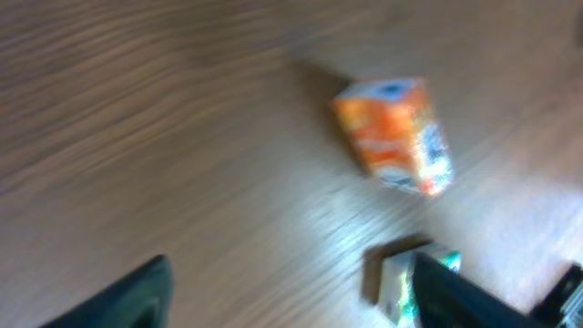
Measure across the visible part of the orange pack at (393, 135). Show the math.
Real span ≈ 7.6 cm
Opposite edges: (373, 80), (413, 191)
Apparent span = sqrt((413 - 373)^2 + (191 - 80)^2) = 118 px
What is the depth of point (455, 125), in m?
0.259
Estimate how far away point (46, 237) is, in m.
0.137
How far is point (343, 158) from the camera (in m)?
0.209
